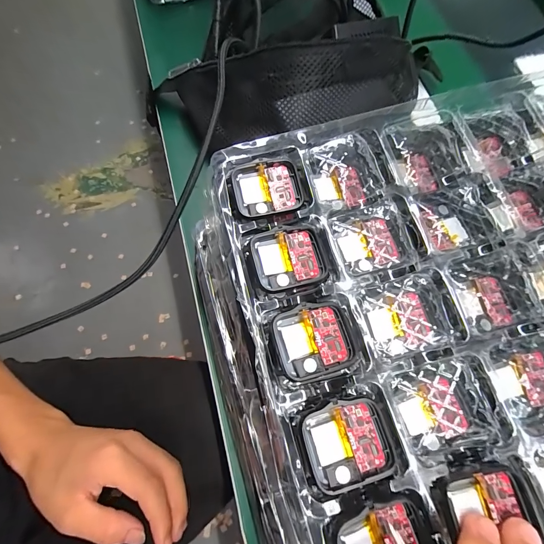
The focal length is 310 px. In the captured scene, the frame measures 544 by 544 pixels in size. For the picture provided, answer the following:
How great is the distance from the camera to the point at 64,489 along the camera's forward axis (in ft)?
0.774

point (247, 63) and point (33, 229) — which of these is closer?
point (247, 63)

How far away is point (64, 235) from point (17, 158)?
0.473 m

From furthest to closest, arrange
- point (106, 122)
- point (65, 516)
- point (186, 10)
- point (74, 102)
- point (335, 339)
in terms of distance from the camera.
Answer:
1. point (74, 102)
2. point (106, 122)
3. point (186, 10)
4. point (65, 516)
5. point (335, 339)

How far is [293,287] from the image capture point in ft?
0.595

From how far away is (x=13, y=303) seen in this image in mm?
932

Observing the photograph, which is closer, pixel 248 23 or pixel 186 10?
pixel 248 23

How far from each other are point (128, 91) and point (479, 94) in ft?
4.611

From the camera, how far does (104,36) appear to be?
1122 mm

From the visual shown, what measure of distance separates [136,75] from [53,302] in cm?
90.2

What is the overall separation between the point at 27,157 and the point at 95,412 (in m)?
1.310

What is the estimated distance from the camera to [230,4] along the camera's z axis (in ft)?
0.988

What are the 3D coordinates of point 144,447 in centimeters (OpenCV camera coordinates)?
(-10.9, 14.9, 26.1)

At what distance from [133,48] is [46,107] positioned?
2.093 ft

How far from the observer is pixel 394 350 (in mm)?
190

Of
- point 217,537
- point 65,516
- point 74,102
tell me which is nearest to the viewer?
point 65,516

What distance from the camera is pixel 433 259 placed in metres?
0.188

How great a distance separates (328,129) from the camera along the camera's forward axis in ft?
0.685

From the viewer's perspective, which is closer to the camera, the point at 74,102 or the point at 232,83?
the point at 232,83

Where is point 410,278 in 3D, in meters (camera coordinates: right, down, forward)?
(0.083, 0.004, 0.193)

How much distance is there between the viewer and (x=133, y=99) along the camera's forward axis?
1256mm

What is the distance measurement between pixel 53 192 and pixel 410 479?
1290mm

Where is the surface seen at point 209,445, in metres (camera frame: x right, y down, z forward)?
(-0.069, 0.189, 0.340)
